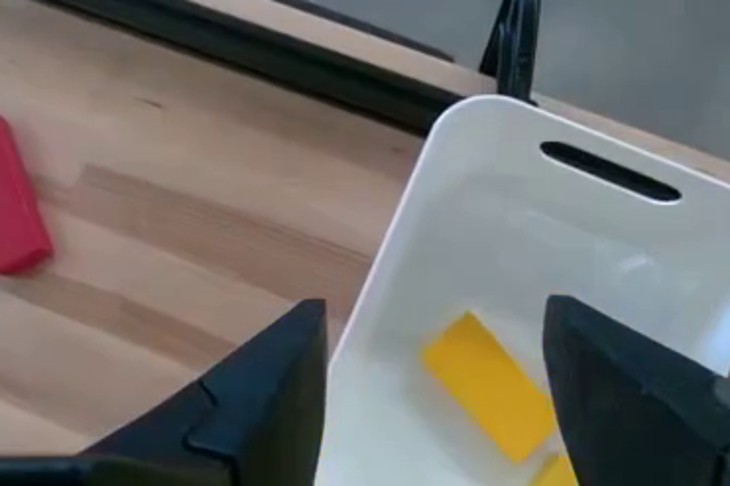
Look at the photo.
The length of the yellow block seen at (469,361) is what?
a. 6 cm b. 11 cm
a
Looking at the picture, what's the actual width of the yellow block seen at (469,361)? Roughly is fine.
3 cm.
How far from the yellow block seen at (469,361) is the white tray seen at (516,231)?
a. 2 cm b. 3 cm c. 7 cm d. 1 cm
c
